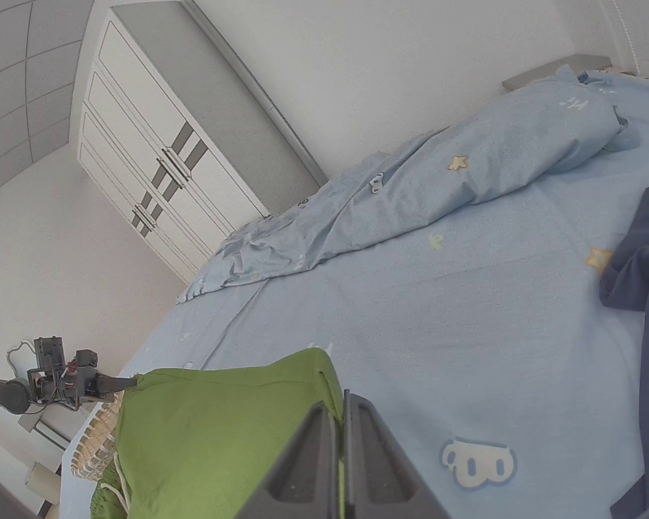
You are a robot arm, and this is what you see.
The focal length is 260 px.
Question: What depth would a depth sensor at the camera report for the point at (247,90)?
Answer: ~141.0 cm

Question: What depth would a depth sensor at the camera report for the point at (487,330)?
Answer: ~20.6 cm

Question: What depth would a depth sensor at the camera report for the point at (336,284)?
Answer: ~43.7 cm

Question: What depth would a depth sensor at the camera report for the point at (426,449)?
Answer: ~16.1 cm

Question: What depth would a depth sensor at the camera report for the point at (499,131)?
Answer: ~35.1 cm

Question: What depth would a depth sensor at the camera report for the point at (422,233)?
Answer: ~40.0 cm

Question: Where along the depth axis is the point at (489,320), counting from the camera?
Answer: ~21.2 cm

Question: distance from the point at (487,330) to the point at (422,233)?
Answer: ~22.1 cm

